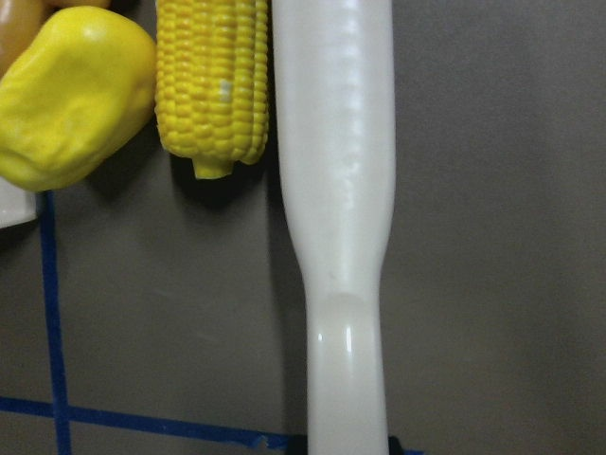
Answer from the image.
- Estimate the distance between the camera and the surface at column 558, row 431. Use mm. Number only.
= 217
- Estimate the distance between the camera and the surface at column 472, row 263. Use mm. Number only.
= 212
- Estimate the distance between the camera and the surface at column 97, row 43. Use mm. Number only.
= 188
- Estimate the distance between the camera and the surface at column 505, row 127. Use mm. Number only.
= 200
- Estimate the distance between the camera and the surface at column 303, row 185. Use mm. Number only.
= 145
